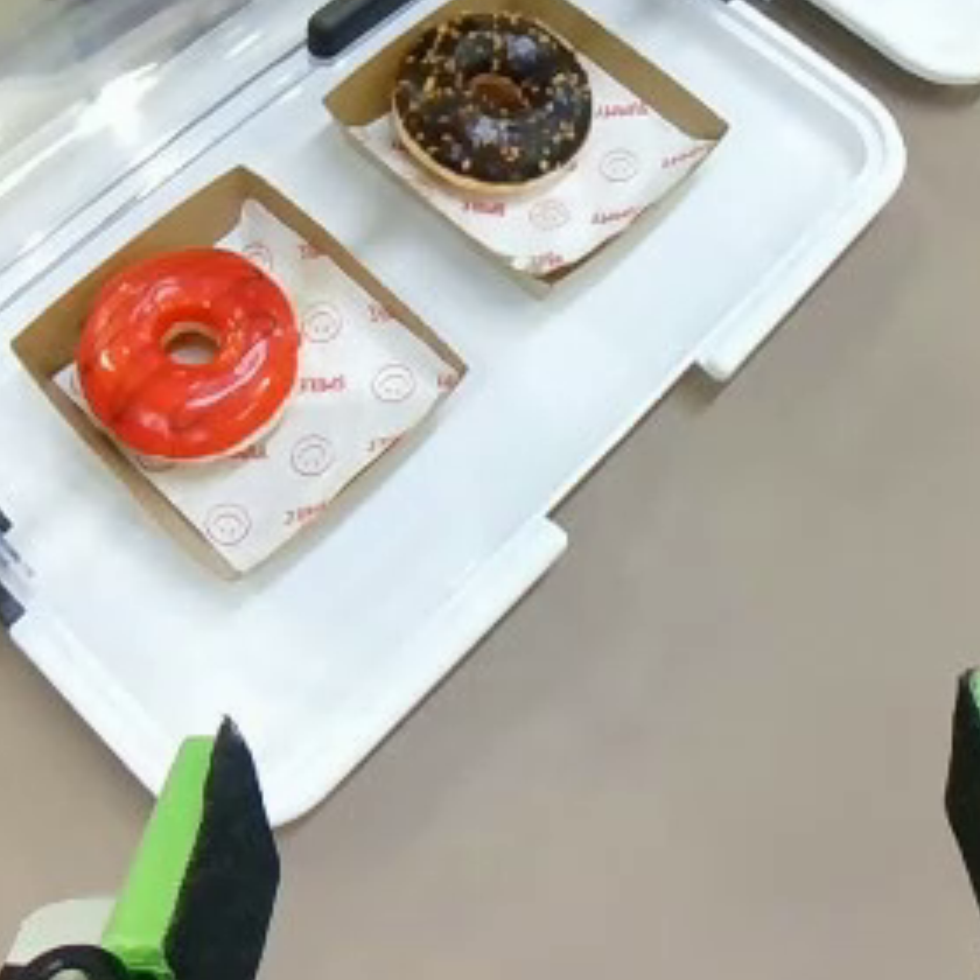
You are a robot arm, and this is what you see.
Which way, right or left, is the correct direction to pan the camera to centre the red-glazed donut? left
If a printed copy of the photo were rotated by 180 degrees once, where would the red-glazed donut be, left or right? right
